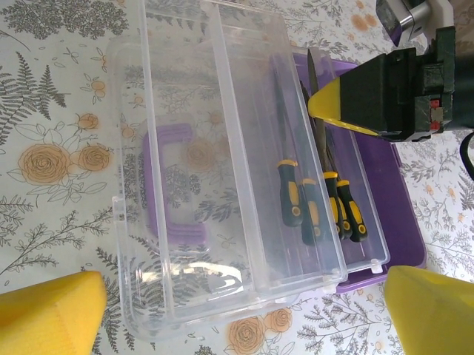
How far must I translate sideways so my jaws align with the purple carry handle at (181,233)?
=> left 6.0 centimetres
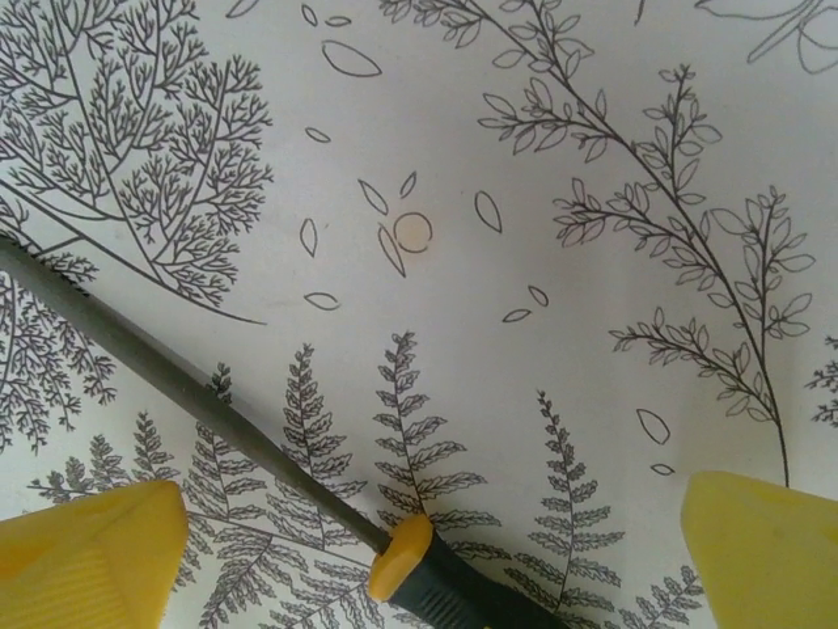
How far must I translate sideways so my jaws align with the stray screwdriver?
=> left 0.3 centimetres
